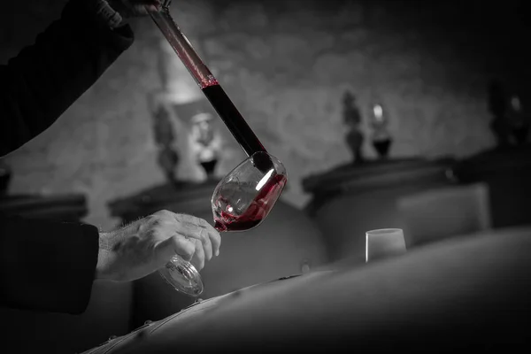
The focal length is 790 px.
The wine glass is at a depth of 38.0 in.
Judging from the image, the wine glass is about 7.9 in long.
